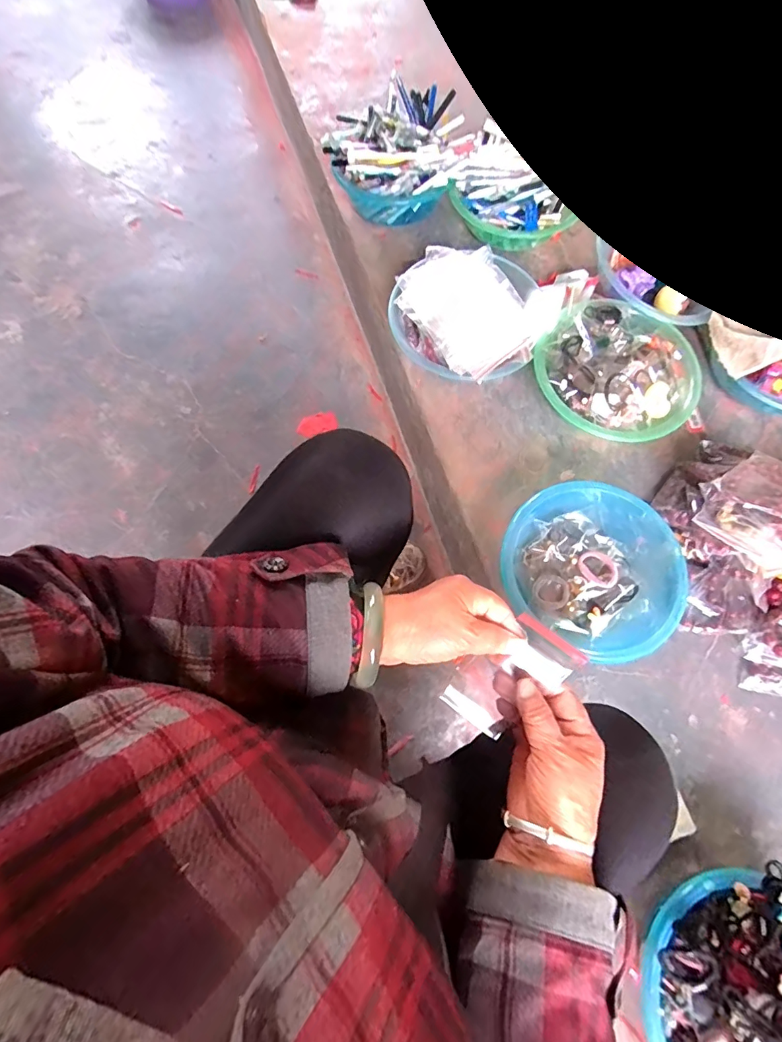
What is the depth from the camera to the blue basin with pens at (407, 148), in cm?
79.5
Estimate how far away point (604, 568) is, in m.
0.57
